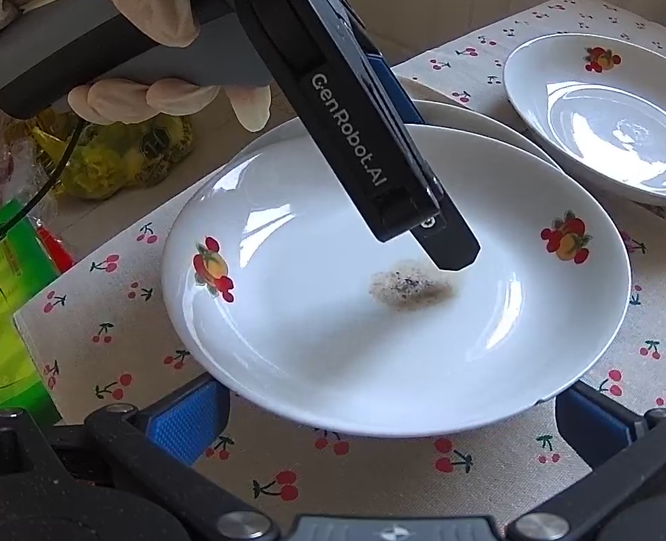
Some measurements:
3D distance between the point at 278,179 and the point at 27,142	890 mm
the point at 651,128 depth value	292 mm
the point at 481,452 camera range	178 mm
